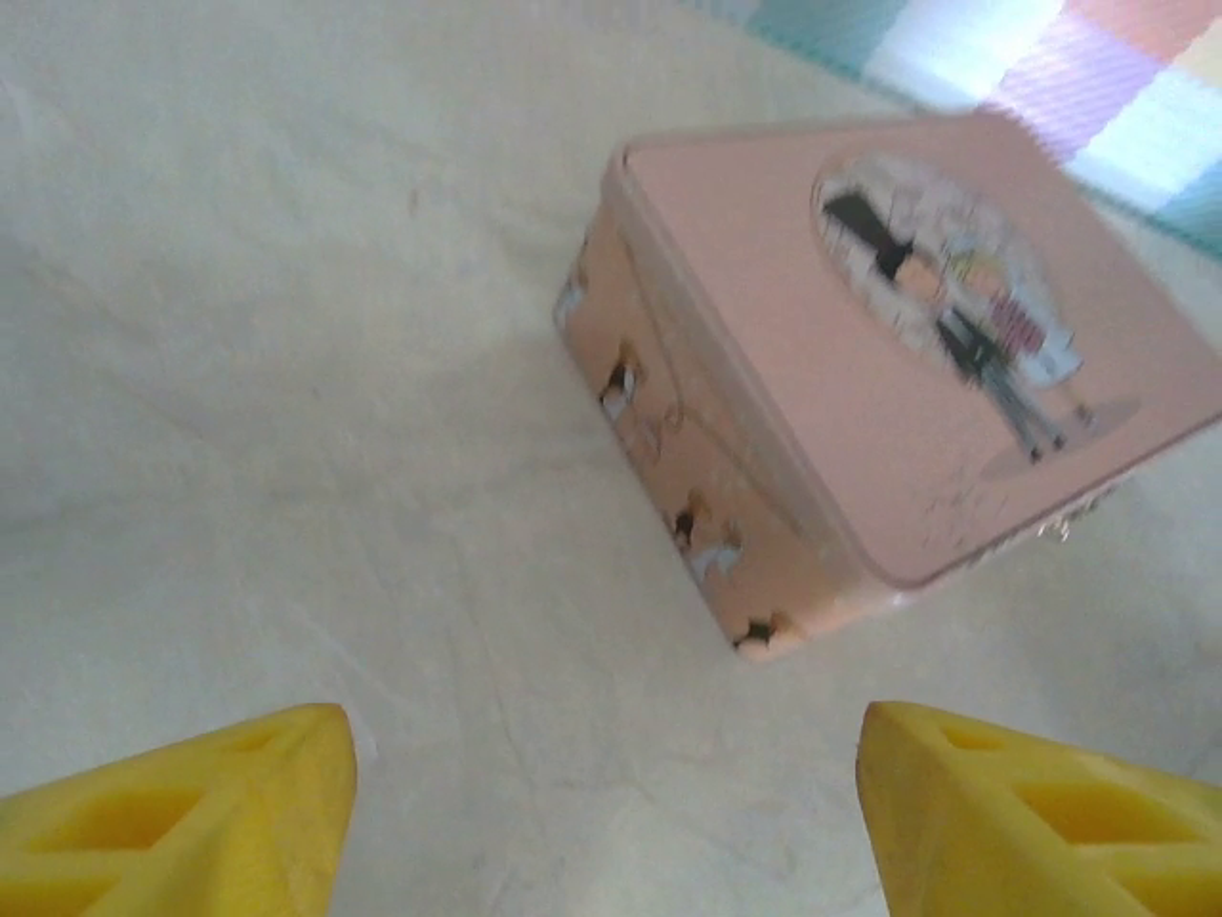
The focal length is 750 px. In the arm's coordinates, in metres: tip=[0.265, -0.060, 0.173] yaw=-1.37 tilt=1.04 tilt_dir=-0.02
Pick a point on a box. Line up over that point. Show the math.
Box: pixel (867, 348)
Going straight down, the gripper lands at: (417, 840)
Error right in the image ≈ 0.119 m
Error up in the image ≈ 0.144 m
Image right, in the arm's axes = (cos(yaw), sin(yaw)) = (cos(-1.37), sin(-1.37)) = (0.199, -0.980)
Image up, in the arm's axes = (-sin(yaw), cos(yaw)) = (0.980, 0.199)
Move = error right · image right + error up · image up = 0.119 · (0.199, -0.980) + 0.144 · (0.980, 0.199) = (0.165, -0.088) m
Goal = tip + move = (0.265, -0.060) + (0.165, -0.088) = (0.430, -0.148) m
Distance to move = √(0.165² + (-0.088)²) = 0.187 m
Lined up already (within 0.02 m)? 0.187 ≥ 0.02, so no
